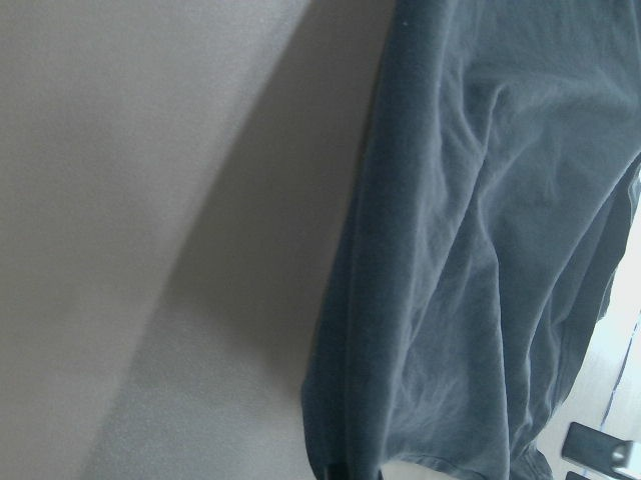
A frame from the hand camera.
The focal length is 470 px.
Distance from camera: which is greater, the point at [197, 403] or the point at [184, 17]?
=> the point at [197, 403]
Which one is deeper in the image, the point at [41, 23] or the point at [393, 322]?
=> the point at [393, 322]
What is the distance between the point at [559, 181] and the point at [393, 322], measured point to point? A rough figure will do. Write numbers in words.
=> twenty-one centimetres
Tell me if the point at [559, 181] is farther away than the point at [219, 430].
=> yep
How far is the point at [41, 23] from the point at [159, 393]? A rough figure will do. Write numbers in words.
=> twelve centimetres
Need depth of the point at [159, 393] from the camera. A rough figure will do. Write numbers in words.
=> seventeen centimetres
